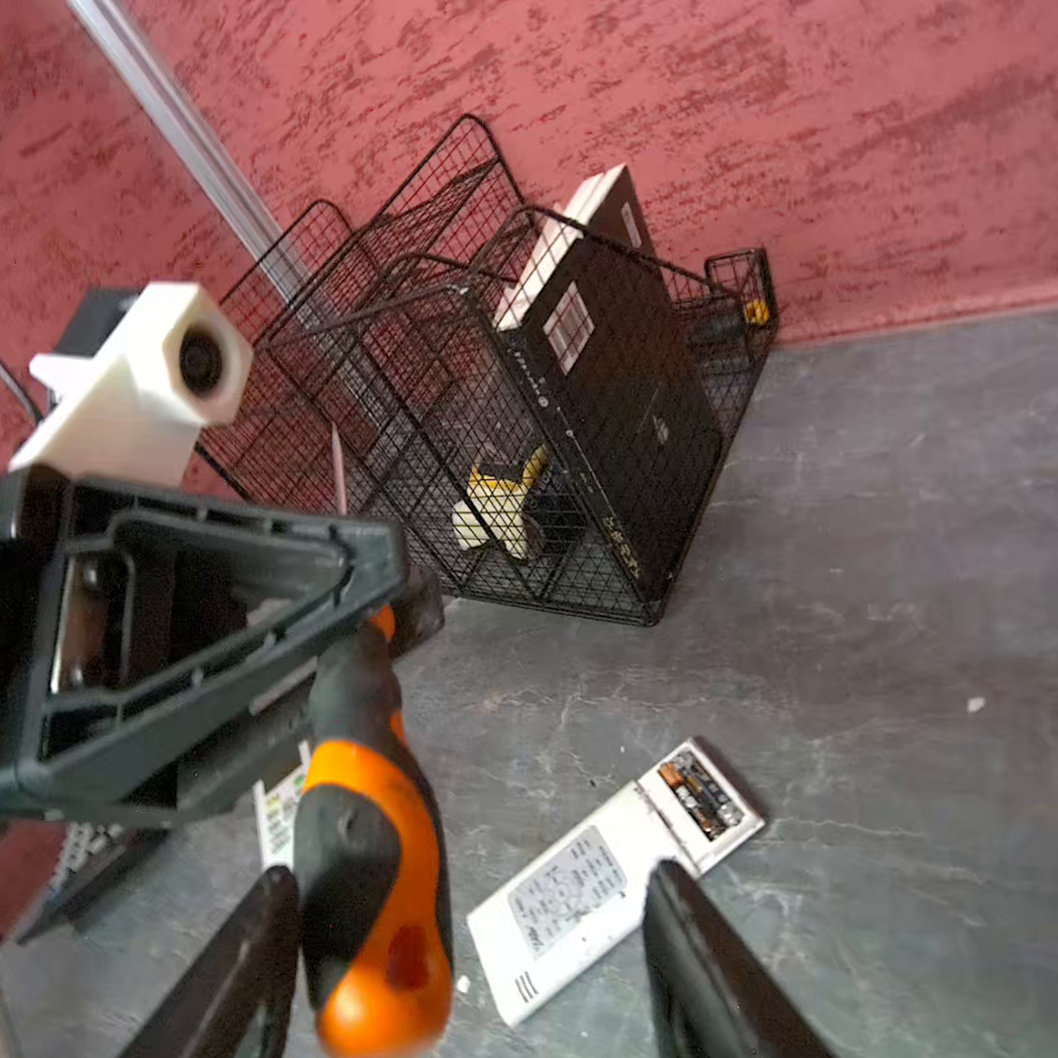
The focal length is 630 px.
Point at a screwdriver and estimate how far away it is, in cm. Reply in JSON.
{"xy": [370, 872], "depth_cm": 9.4}
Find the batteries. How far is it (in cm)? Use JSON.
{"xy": [706, 789], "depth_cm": 32.2}
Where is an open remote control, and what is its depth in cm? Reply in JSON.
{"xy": [584, 882], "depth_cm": 32.0}
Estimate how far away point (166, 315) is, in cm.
18.2
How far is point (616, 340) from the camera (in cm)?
36.9
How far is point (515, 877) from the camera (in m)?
0.346
